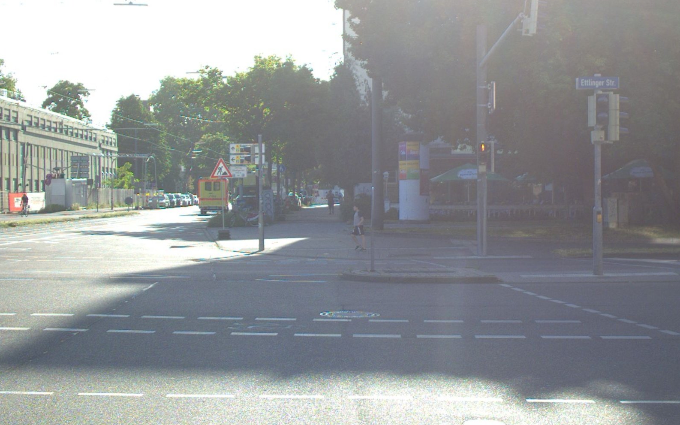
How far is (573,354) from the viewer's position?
48.8ft

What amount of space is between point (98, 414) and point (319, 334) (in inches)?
244

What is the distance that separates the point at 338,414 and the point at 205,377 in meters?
2.39

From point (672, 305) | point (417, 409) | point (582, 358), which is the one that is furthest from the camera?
point (672, 305)

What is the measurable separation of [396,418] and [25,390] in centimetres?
309

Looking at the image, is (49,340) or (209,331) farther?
(209,331)

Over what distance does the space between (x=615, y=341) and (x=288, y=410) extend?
628cm

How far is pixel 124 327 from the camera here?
17.0m

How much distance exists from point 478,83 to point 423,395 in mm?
37622

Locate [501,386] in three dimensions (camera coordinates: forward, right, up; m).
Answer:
(12.33, 1.36, -1.45)

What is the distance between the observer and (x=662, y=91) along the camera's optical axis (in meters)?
42.4

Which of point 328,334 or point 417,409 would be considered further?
point 328,334

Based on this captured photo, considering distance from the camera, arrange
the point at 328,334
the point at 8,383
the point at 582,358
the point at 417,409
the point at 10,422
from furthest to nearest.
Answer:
the point at 328,334
the point at 582,358
the point at 8,383
the point at 417,409
the point at 10,422

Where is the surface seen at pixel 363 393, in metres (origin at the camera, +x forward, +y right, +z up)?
(11.77, 0.19, -1.45)

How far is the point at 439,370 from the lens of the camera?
1337 centimetres

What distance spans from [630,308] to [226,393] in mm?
9484

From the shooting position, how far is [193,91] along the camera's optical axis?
7856 centimetres

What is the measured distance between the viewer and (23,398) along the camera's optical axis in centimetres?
1124

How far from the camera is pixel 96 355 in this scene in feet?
46.6

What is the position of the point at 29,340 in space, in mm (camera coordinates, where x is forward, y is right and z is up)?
(15398, -3242, -1330)

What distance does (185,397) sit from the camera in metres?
11.4

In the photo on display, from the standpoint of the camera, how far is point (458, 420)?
34.4 ft

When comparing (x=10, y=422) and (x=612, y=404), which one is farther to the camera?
(x=612, y=404)
